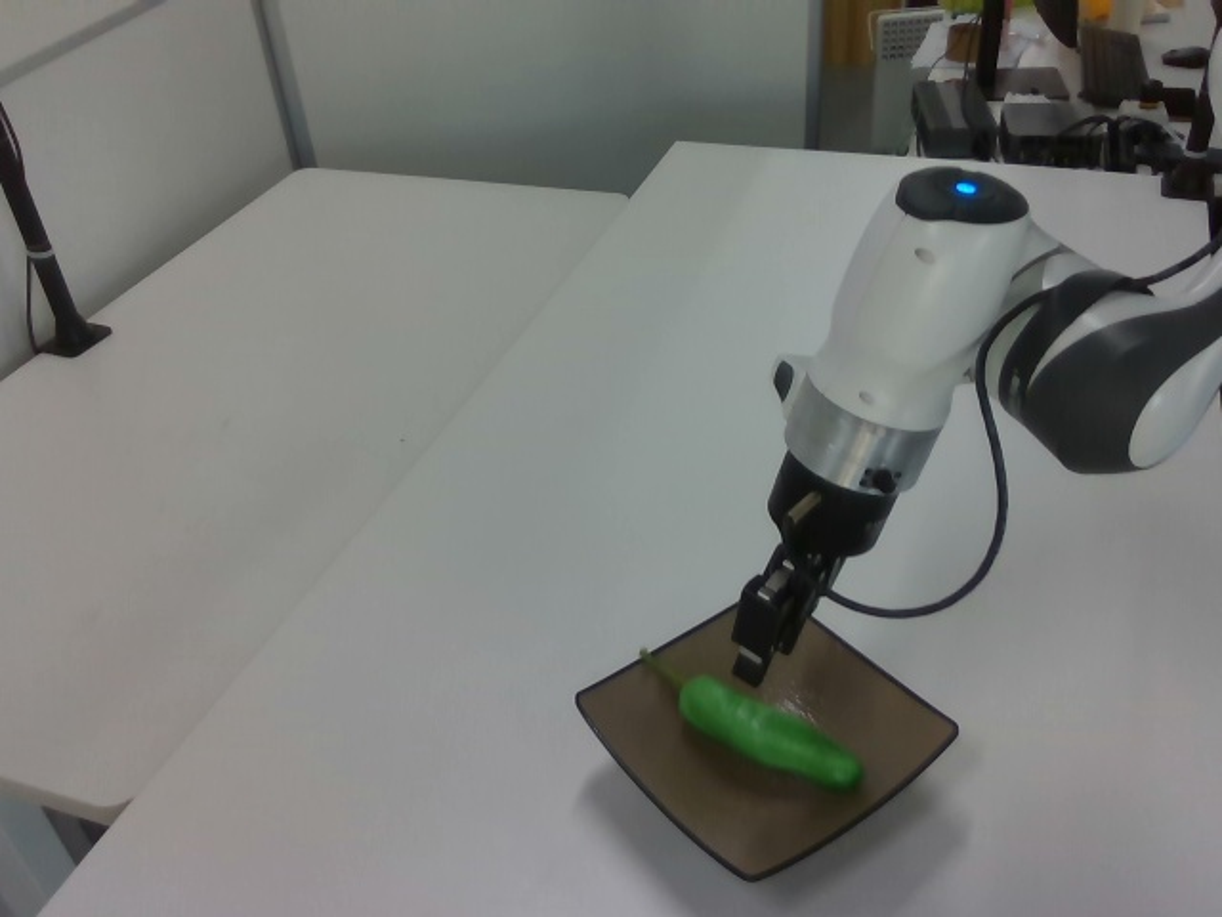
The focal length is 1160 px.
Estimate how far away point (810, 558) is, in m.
0.736
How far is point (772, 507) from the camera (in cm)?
74.2
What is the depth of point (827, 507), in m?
0.707
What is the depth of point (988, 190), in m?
0.633
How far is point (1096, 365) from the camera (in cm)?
62.0
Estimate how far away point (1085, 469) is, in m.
0.658
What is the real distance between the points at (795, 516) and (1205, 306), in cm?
25.6
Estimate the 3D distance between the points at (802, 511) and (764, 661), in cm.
12.7
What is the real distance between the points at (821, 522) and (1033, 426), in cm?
13.5
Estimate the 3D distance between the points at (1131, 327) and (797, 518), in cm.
21.9
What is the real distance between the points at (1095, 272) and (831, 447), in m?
0.179
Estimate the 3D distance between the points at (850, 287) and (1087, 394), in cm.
13.9
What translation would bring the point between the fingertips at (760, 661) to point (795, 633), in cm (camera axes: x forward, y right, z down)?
0.2, 2.5, -2.0
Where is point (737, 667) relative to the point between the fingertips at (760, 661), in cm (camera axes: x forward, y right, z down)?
-3.1, -2.0, -0.2
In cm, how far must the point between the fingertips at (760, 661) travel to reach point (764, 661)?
3.8
